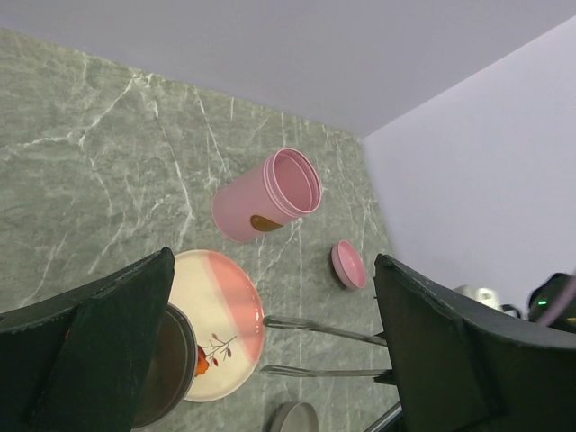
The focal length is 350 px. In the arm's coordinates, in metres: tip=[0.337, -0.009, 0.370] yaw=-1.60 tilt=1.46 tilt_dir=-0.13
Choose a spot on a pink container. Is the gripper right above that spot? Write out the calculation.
Pink container: at (279, 191)
Where the gripper would land: (59, 357)
Error right in the picture ≈ 0.175 m
Error up in the picture ≈ 0.224 m
Picture right, in the arm's axes = (cos(yaw), sin(yaw)) = (cos(-1.60), sin(-1.60)) = (-0.029, -1.000)
Picture up, in the arm's axes = (-sin(yaw), cos(yaw)) = (1.000, -0.029)
Move = error right × picture right + error up × picture up = 0.175 × (-0.029, -1.000) + 0.224 × (1.000, -0.029) = (0.219, -0.181) m
Goal = tip + move = (0.337, -0.009) + (0.219, -0.181) = (0.556, -0.190) m
Distance to move = √(0.219² + (-0.181)²) = 0.284 m
Lined up (within 0.02 m)? 0.284 ≥ 0.02, so no
